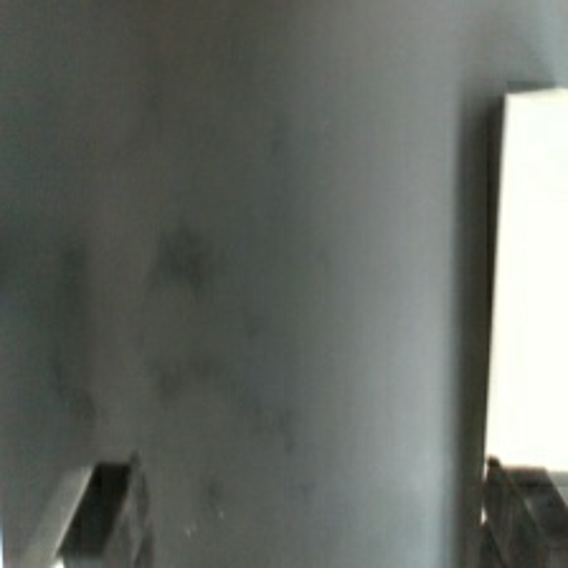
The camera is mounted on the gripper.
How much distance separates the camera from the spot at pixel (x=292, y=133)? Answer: 14.9 cm.
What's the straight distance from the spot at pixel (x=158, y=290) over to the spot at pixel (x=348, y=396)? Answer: 8.2 cm.
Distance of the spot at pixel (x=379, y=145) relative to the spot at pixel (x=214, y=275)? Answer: 6.9 cm.
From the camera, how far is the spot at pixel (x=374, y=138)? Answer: 15.1 cm.
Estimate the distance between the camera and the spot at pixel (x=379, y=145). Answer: 15.1 cm.
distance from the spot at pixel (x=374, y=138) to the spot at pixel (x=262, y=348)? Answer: 6.4 cm.
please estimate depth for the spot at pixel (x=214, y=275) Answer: 15.7 cm.
